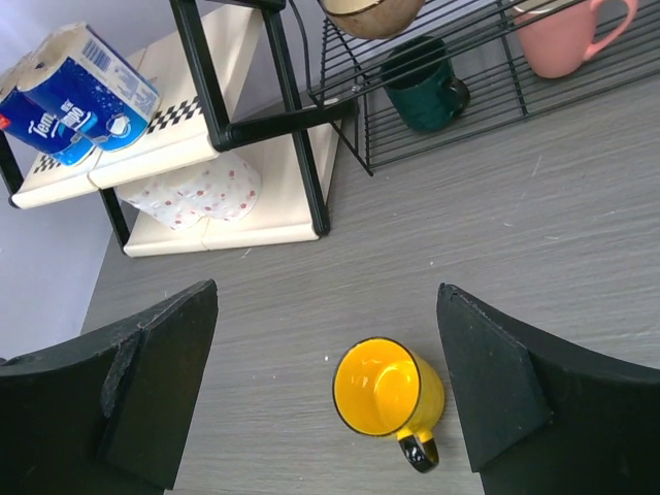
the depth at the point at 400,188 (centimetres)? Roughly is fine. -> 55 centimetres
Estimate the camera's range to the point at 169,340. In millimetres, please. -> 108 millimetres
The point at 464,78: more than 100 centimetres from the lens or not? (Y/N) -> N
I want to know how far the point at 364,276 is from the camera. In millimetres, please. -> 521 millimetres
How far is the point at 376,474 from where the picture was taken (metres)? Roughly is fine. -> 0.41 metres
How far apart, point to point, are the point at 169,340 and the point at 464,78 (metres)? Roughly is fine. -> 0.58 metres
